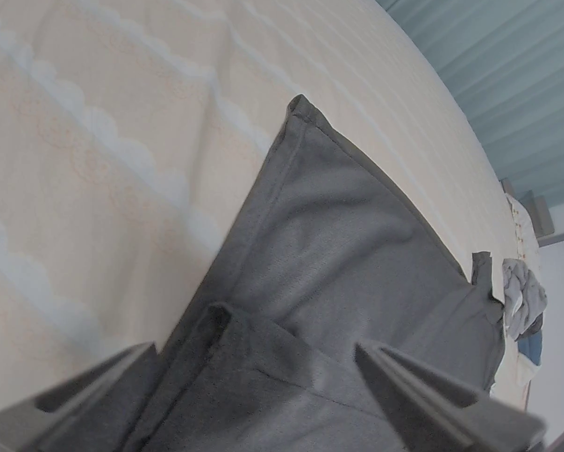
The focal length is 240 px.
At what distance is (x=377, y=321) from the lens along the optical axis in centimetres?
18.0

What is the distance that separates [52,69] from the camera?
8.9 cm

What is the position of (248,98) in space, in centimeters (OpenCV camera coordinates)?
(-2.3, -9.5, 16.8)

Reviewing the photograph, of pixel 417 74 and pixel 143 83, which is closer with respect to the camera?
pixel 143 83

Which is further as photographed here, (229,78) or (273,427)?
(229,78)

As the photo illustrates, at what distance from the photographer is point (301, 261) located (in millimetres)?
151

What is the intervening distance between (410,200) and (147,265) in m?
0.281

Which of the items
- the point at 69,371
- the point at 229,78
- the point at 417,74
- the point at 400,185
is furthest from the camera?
the point at 417,74

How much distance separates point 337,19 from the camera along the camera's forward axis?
1.170 feet

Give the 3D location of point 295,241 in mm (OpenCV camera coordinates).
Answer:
(8, 10, 153)

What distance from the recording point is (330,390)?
5.49 inches

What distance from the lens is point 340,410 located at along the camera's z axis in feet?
0.459

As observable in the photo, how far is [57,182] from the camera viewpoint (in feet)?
0.277

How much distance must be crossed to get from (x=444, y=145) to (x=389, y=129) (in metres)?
0.267

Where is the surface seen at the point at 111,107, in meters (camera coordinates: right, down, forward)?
(-0.094, -0.068, 0.108)

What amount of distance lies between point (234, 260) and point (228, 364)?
0.054 meters

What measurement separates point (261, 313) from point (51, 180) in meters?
0.127

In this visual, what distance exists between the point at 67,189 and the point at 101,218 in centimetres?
2.2

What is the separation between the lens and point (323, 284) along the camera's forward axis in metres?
0.156

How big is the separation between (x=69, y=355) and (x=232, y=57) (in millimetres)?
224

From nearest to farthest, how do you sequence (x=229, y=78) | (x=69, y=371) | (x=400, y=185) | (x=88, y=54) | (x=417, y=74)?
(x=69, y=371)
(x=88, y=54)
(x=229, y=78)
(x=400, y=185)
(x=417, y=74)

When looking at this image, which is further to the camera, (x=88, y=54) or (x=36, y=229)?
(x=88, y=54)

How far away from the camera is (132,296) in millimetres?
95
